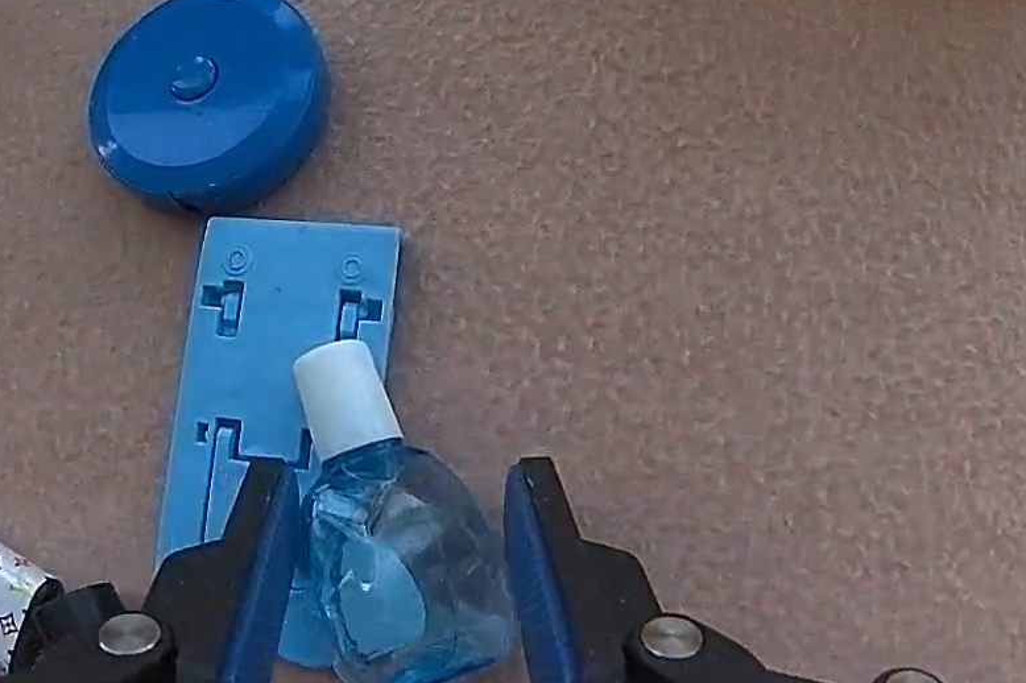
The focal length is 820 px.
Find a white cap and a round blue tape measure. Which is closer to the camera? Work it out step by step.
White cap: at (348, 400), depth ≈ 12.5 cm
Round blue tape measure: at (211, 100), depth ≈ 15.1 cm
Compare the depths: 12.5 < 15.1
Closer to the camera: white cap
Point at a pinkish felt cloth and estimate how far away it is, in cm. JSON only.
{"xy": [855, 210], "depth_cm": 13.5}
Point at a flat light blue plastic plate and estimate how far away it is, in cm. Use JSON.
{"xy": [284, 379], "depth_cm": 13.7}
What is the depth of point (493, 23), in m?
0.16
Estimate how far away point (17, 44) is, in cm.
18.5
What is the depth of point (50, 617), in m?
0.13
